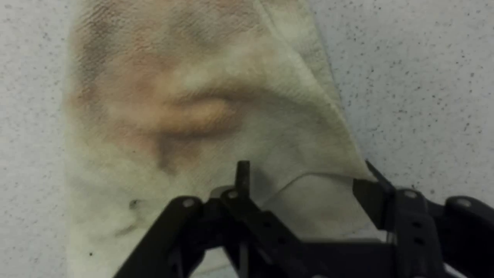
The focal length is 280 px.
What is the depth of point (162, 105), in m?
0.173
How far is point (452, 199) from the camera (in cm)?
11.7
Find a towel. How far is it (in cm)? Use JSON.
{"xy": [201, 92], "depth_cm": 16.8}
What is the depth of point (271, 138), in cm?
17.7
